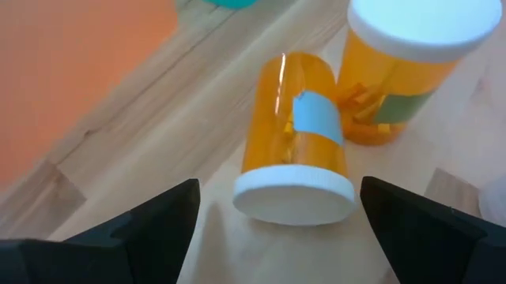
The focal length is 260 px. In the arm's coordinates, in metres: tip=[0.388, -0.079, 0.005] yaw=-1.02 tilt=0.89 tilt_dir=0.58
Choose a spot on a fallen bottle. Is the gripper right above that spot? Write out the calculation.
Fallen bottle: at (294, 150)
Where the gripper would land: (279, 189)
Error right in the image ≈ 0.004 m
Error up in the image ≈ 0.003 m
Image right, in the arm's axes = (cos(yaw), sin(yaw)) = (cos(-1.02), sin(-1.02)) = (0.523, -0.852)
Image up, in the arm's axes = (-sin(yaw), cos(yaw)) = (0.852, 0.523)
Move = error right · image right + error up · image up = 0.004 · (0.523, -0.852) + 0.003 · (0.852, 0.523) = (0.005, -0.002) m
New position = tip + move = (0.388, -0.079) + (0.005, -0.002) = (0.393, -0.081) m
Distance to move = √(0.005² + (-0.002)²) = 0.005 m
Lined up (within 0.02 m)? 0.005 < 0.02, so yes
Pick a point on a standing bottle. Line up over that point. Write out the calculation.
Standing bottle: at (407, 71)
Where the gripper would land: (279, 189)
Error right in the image ≈ 0.043 m
Error up in the image ≈ 0.025 m
Image right, in the arm's axes = (cos(yaw), sin(yaw)) = (cos(-1.02), sin(-1.02)) = (0.523, -0.852)
Image up, in the arm's axes = (-sin(yaw), cos(yaw)) = (0.852, 0.523)
Move = error right · image right + error up · image up = 0.043 · (0.523, -0.852) + 0.025 · (0.852, 0.523) = (0.044, -0.024) m
New position = tip + move = (0.388, -0.079) + (0.044, -0.024) = (0.432, -0.103) m
Distance to move = √(0.044² + (-0.024)²) = 0.050 m
Lined up already (within 0.02 m)? 0.050 ≥ 0.02, so no
